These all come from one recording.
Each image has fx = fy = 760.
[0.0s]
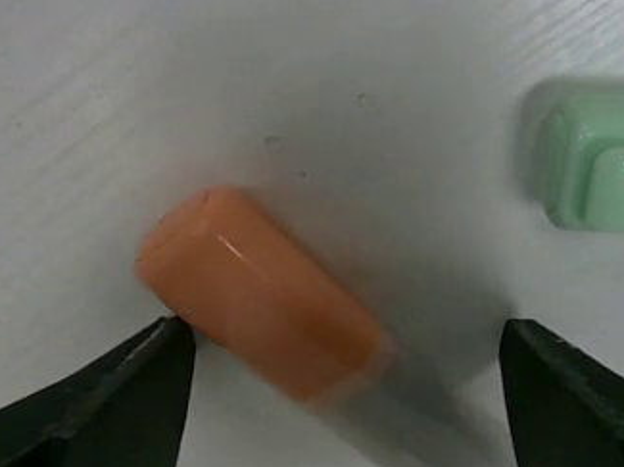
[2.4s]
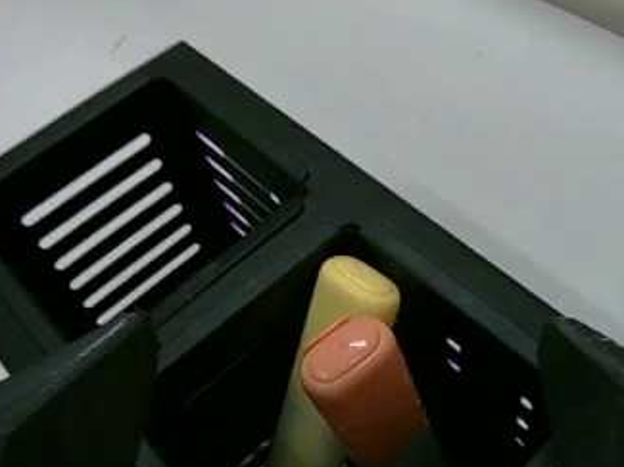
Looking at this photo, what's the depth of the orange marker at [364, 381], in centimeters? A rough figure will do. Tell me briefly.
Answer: Approximately 17 cm.
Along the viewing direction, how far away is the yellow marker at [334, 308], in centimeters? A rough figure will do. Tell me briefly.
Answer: About 19 cm from the camera.
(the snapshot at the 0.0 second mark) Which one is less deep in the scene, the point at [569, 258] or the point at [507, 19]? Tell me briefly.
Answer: The point at [507, 19].
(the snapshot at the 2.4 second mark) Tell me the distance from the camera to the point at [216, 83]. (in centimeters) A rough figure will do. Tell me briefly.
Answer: I'd say 24 cm.
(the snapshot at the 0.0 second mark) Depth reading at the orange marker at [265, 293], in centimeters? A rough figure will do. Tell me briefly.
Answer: The depth is 13 cm.
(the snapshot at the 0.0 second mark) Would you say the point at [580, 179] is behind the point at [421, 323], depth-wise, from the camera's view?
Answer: No.
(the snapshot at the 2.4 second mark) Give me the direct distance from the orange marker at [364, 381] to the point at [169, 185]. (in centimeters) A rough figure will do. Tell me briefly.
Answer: My estimate is 14 cm.
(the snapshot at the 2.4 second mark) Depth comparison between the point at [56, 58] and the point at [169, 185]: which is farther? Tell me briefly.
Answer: Looks like the point at [56, 58].
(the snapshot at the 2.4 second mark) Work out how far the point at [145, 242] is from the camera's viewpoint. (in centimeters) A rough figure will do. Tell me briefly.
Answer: It's roughly 29 cm from the lens.
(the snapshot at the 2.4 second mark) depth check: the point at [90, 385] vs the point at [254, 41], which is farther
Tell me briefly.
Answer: The point at [254, 41], it's more distant.
